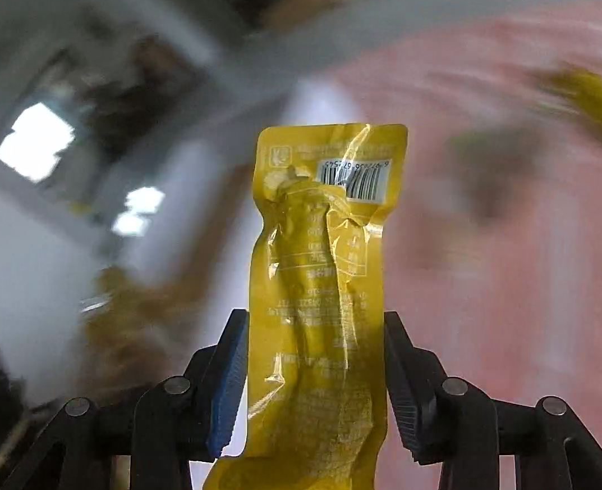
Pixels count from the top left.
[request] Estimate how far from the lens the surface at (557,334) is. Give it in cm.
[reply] Estimated at 19.3 centimeters.
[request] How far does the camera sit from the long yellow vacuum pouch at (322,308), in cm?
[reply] I'd say 11.7 centimeters.
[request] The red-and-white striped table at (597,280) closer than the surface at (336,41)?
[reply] yes
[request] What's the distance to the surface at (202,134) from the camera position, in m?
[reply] Depth: 0.563 meters.
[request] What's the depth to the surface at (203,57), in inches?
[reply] Estimated at 147.1 inches.
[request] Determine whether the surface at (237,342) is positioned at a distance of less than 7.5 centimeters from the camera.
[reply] no
